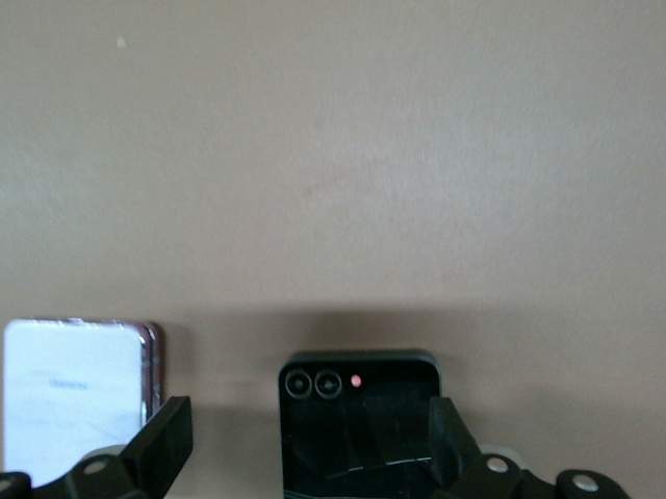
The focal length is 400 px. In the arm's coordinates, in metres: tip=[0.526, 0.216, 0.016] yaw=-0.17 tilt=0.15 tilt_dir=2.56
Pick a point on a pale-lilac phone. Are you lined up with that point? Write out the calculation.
Pale-lilac phone: at (73, 399)
Where the gripper would land: (314, 399)
Gap right in the image ≈ -0.117 m
Gap up in the image ≈ -0.006 m
Image right, in the arm's axes = (cos(yaw), sin(yaw)) = (cos(-0.17), sin(-0.17)) = (0.986, -0.169)
Image up, in the arm's axes = (-sin(yaw), cos(yaw)) = (0.169, 0.986)
Move = gap right × image right + gap up × image up = -0.117 × (0.986, -0.169) + (-0.006) × (0.169, 0.986) = (-0.116, 0.014) m
Goal = tip + move = (0.526, 0.216) + (-0.116, 0.014) = (0.410, 0.230) m
Distance to move = √((-0.116)² + 0.014²) = 0.117 m
Lined up (within 0.02 m)? 0.117 ≥ 0.02, so no
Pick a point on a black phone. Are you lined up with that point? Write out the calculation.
Black phone: at (359, 417)
Where the gripper would land: (314, 399)
Gap right in the image ≈ 0.020 m
Gap up in the image ≈ -0.008 m
Image right, in the arm's axes = (cos(yaw), sin(yaw)) = (cos(-0.17), sin(-0.17)) = (0.986, -0.169)
Image up, in the arm's axes = (-sin(yaw), cos(yaw)) = (0.169, 0.986)
Move = gap right × image right + gap up × image up = 0.020 × (0.986, -0.169) + (-0.008) × (0.169, 0.986) = (0.018, -0.011) m
Goal = tip + move = (0.526, 0.216) + (0.018, -0.011) = (0.544, 0.205) m
Distance to move = √(0.018² + (-0.011)²) = 0.021 m
Lined up (within 0.02 m)? 0.021 ≥ 0.02, so no
